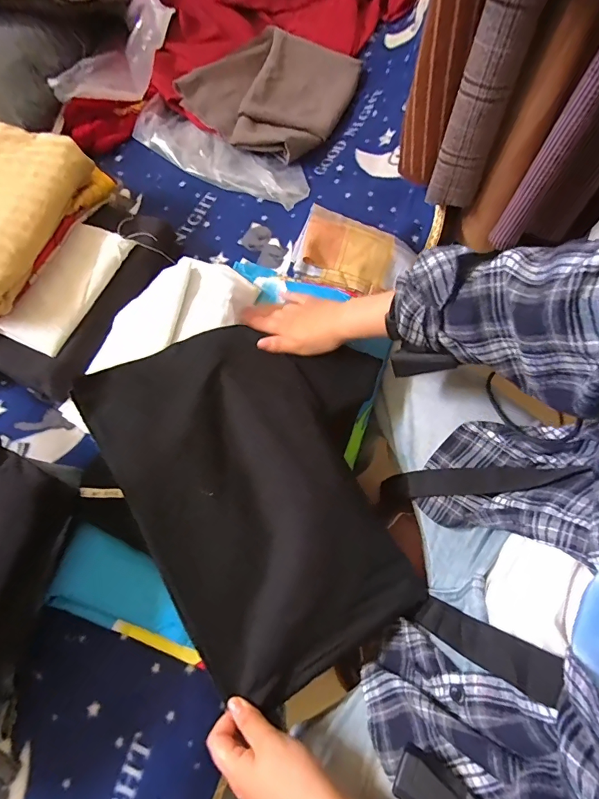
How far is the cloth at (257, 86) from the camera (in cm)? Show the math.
Edges: (178, 78), (329, 136)
True size ≈ 29.2 cm
Size in the image = sqrt((329 - 178)^2 + (136 - 78)^2) = 162 px
Focal length ≈ 410 px
Distance from the camera = focal length * true size / size in the image = 410 * 29.2 / 162 = 73.9 cm
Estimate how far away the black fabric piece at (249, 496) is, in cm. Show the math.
Edges: (204, 334), (356, 649)
True size ≈ 39.6 cm
Size in the image = sqrt((356 - 204)^2 + (649 - 334)^2) = 350 px
Distance from the camera = focal length * true size / size in the image = 410 * 39.6 / 350 = 46.4 cm
